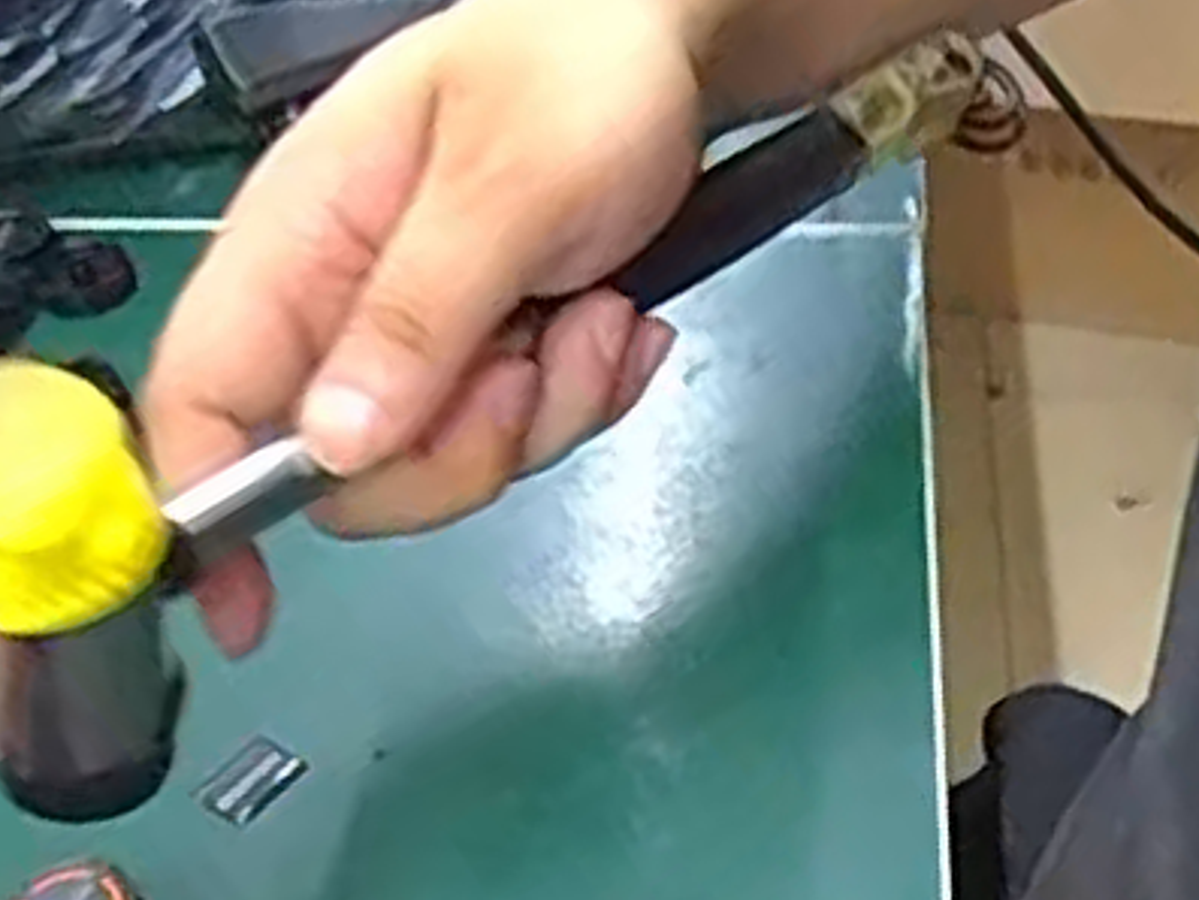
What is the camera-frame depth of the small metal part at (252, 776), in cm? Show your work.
Edges: (212, 816), (288, 747)
Actual size across the view ≈ 2.1 cm
Apparent size = √((288 − 212)² + (816 − 747)²) = 103 px
Focal length ≈ 1760 px
Depth = focal length × actual size ÷ apparent size = 1760 × 2.1 ÷ 103 = 35.9 cm
